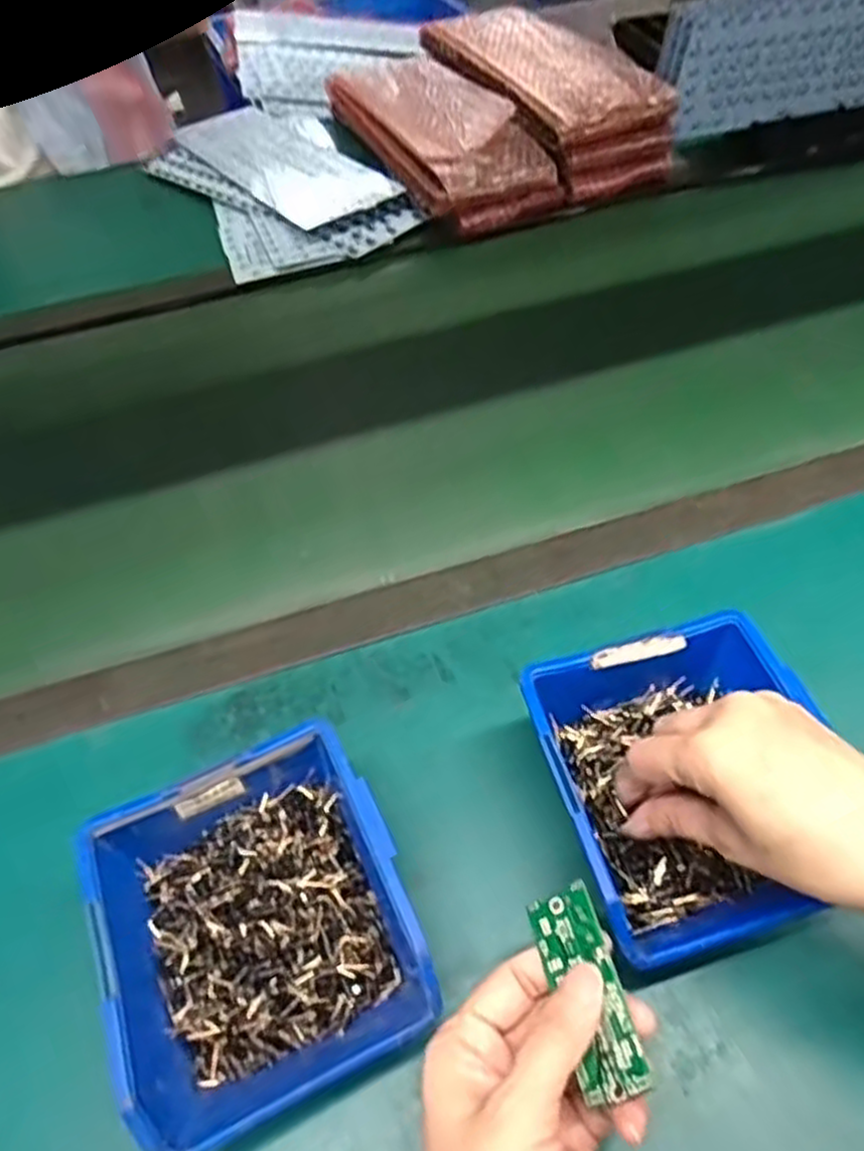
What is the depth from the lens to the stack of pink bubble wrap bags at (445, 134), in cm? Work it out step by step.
Edge pixels: (379, 62), (527, 221)
Physical span across the line of sight ≈ 23.6 cm
Apparent span = √((527 - 379)² + (221 - 62)²) = 217 px
Focal length ≈ 750 px
Distance = focal length · physical span / apparent span = 750 · 23.6 / 217 = 81.6 cm
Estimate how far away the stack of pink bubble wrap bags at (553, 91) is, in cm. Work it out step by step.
Edge pixels: (493, 9), (655, 183)
Physical span across the line of sight ≈ 26.3 cm
Apparent span = √((655 - 493)² + (183 - 9)²) = 238 px
Distance = focal length · physical span / apparent span = 750 · 26.3 / 238 = 82.9 cm
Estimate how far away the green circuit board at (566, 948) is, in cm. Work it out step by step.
Edge pixels: (554, 895), (621, 1104)
Physical span across the line of sight ≈ 7.8 cm
Apparent span = √((621 - 554)² + (1104 - 895)²) = 219 px
Distance = focal length · physical span / apparent span = 750 · 7.8 / 219 = 26.7 cm
